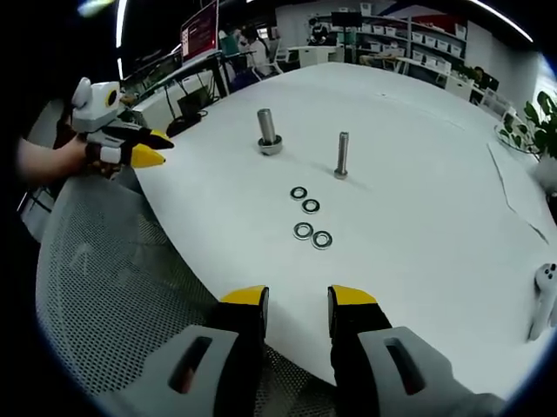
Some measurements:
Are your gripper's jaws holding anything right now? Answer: No, they're empty.
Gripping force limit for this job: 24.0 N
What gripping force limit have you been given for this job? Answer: The gripping force limit is 24.0 N.
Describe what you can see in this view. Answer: A white tabletop in an office or lab holds some metal hardware, with yellow-tipped gripper jaws in front, a second gripper off to the left, and desks and shelves in the background.
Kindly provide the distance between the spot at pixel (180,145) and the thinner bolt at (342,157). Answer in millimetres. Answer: 363 mm
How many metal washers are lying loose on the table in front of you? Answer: Four washers.
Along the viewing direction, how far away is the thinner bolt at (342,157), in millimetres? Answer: 200 mm
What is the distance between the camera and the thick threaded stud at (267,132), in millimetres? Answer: 247 mm
